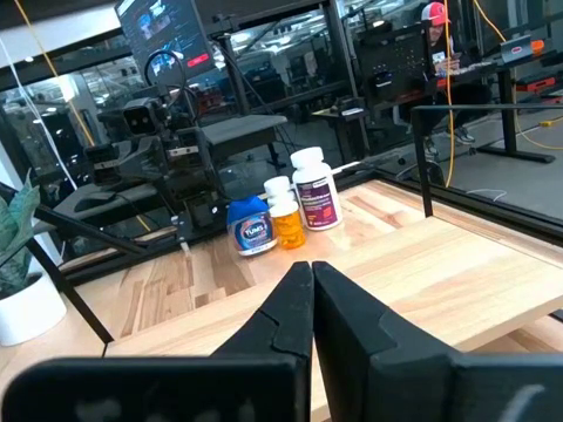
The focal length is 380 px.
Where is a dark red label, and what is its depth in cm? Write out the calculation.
Position in the image: (314, 194)
Opposite edges: (312, 182), (323, 225)
Apparent size = √((323 − 312)² + (225 − 182)²) = 44 px
True size ≈ 7.3 cm
Distance from the camera = focal length × true size / apparent size = 380 × 7.3 / 44 = 63.0 cm
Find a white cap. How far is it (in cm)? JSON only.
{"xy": [310, 156], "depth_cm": 60.4}
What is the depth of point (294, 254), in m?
0.564
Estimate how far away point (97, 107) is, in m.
3.274
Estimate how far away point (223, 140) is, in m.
1.061
